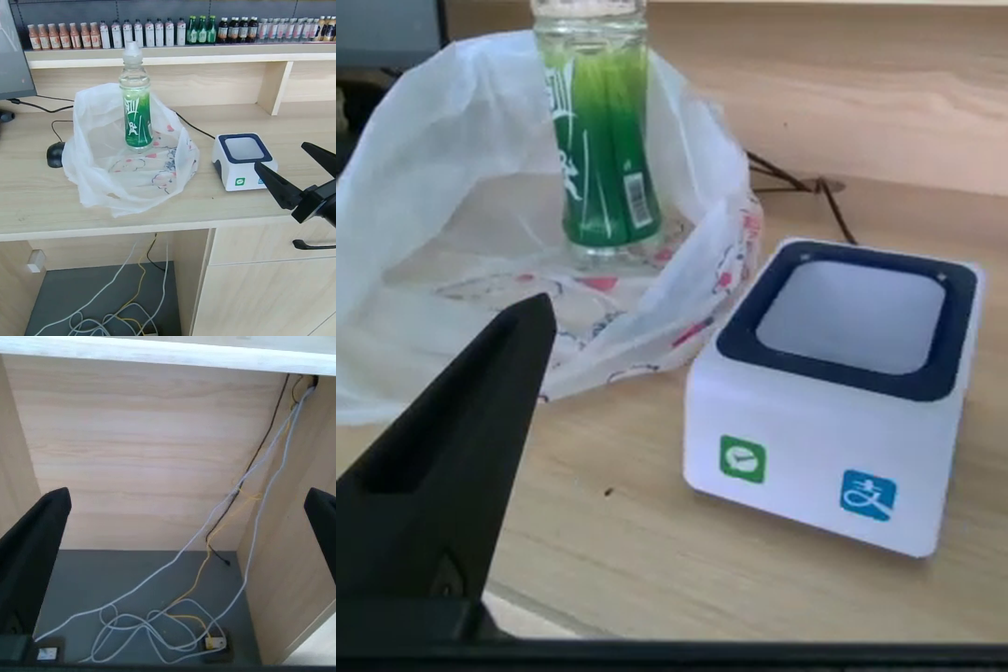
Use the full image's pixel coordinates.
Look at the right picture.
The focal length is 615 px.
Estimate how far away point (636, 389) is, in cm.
31.0
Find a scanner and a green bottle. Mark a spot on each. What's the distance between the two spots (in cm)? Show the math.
Scanner: at (839, 420), depth ≈ 20.9 cm
Green bottle: at (602, 159), depth ≈ 40.5 cm
Offset across the image ≈ 19.4 cm
Depth offset = 40.5 − 20.9 = 19.6 cm
Straight-line distance = √(offset across the image² + depth offset²) = √(19.4² + 19.6²) = 27.6 cm
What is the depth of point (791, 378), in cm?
21.8
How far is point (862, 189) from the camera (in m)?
0.582
